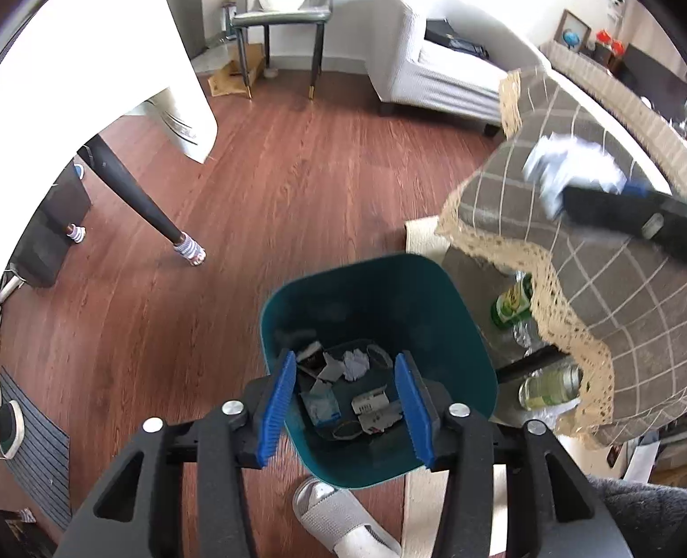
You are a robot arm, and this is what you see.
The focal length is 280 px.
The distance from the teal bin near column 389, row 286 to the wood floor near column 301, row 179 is 0.529 metres.
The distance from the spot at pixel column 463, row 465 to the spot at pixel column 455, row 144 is 1.177 metres.
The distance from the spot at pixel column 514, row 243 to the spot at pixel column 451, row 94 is 0.931 metres.
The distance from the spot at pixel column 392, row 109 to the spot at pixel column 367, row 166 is 0.427 metres.
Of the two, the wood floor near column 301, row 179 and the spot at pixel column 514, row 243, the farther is the wood floor near column 301, row 179.
